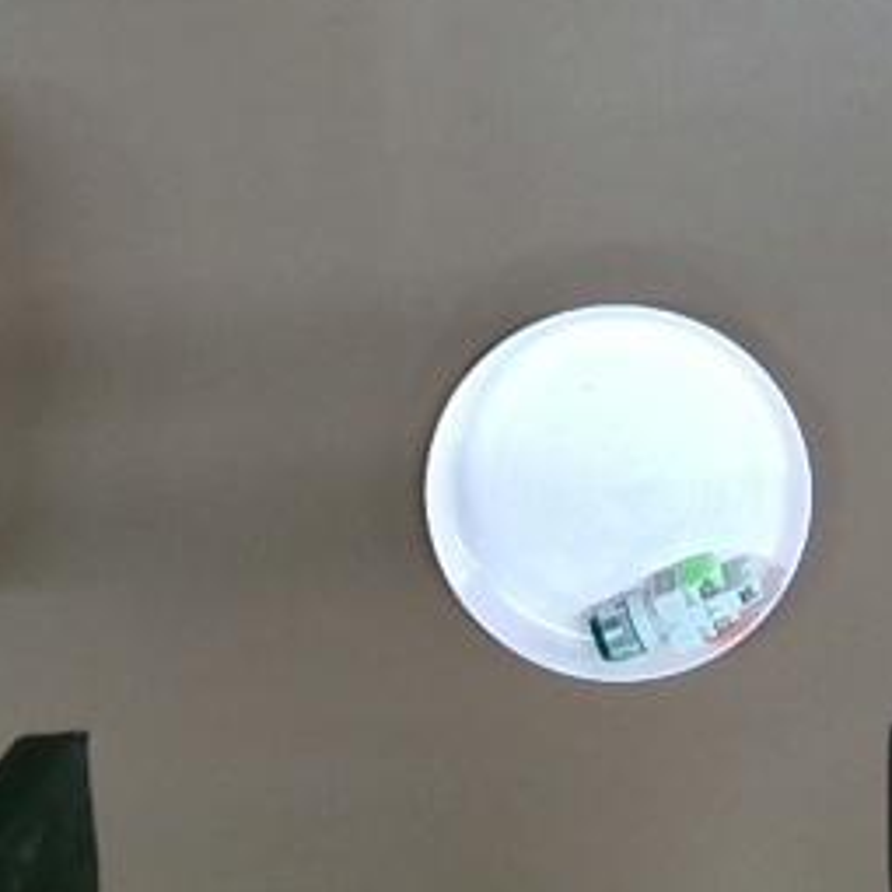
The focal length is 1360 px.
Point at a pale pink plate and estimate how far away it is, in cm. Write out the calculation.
Position in the image: (592, 432)
Edge pixels: (425, 494), (809, 494)
Size in the image = 809 − 425 = 384 px
Actual size ≈ 18.5 cm
Depth = focal length × actual size / size in the image = 1360 × 18.5 / 384 = 65.5 cm
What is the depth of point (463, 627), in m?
0.674
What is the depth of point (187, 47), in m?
0.650
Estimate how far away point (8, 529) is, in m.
0.676
